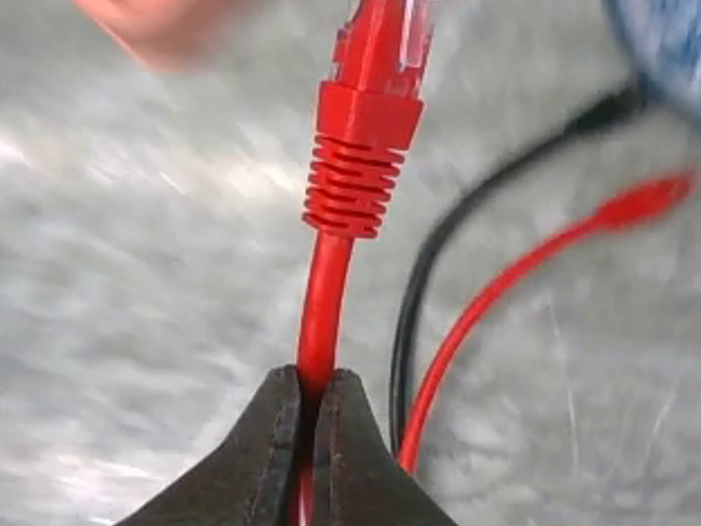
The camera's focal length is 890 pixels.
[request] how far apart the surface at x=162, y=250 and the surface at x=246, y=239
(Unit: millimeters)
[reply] Around 35 millimeters.
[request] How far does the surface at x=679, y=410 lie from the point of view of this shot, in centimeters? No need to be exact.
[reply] Around 33 centimeters.
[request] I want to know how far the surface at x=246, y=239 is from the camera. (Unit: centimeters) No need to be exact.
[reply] It's roughly 35 centimeters from the lens.
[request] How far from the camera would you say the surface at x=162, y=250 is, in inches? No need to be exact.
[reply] Roughly 14 inches from the viewpoint.
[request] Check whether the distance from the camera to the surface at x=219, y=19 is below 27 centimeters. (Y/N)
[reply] N
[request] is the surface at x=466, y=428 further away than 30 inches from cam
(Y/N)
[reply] N
